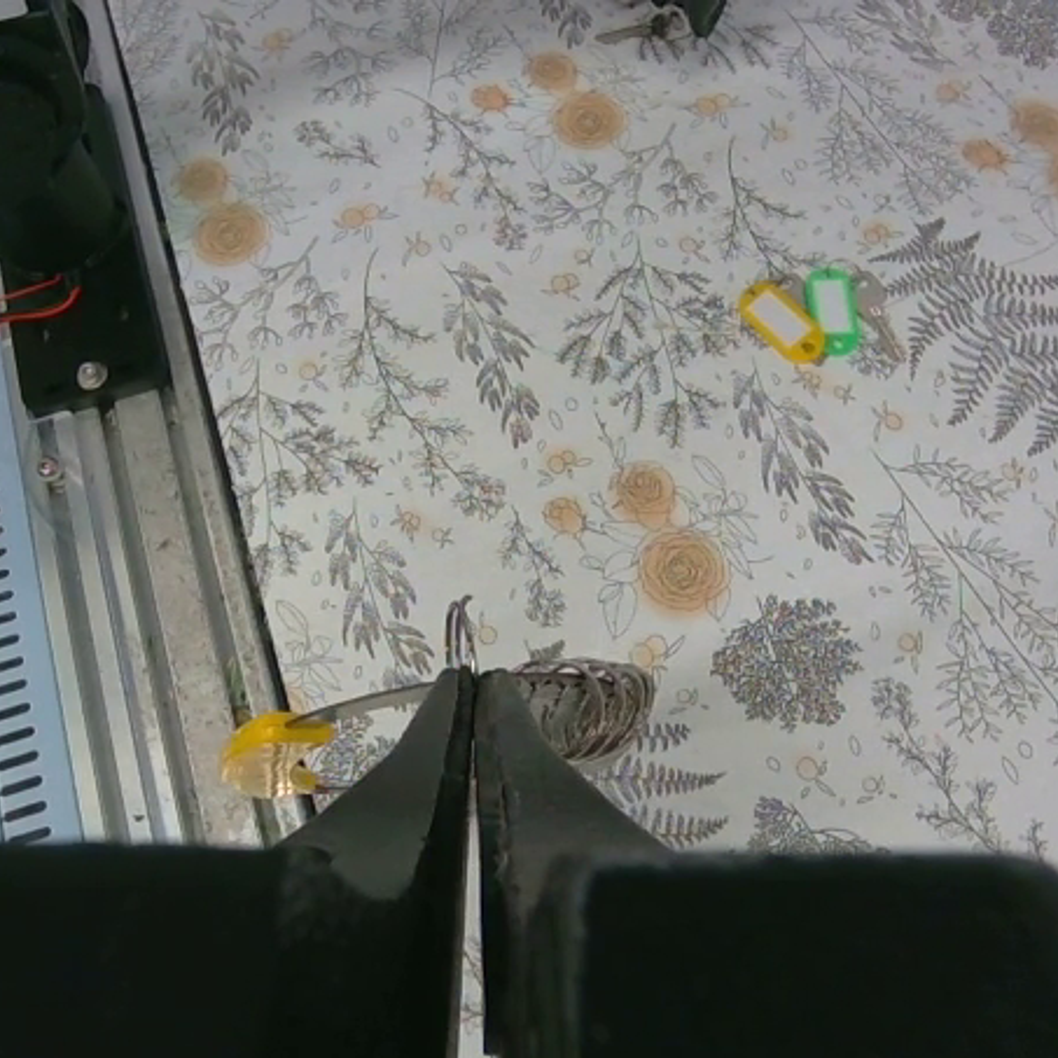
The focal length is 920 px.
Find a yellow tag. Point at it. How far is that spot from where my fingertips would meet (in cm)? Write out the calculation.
Where the fingertips would meet: pixel (478, 685), depth: about 14.9 cm
Yellow tag: pixel (767, 309), depth: about 44.5 cm
Ahead = object depth - fingertip depth = 44.5 - 14.9 = 29.6 cm
Right of the fingertips: about 14.0 cm
Down from the fingertips: about -14.6 cm
Distance = sqrt(ahead^2 + right^2 + down^2) = sqrt(29.6^2 + 14.0^2 + (-14.6)^2) = 35.9 cm
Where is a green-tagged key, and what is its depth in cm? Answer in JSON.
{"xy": [830, 286], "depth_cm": 44.9}
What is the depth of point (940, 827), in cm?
36.6
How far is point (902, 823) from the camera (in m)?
0.366
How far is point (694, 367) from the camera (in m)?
0.439
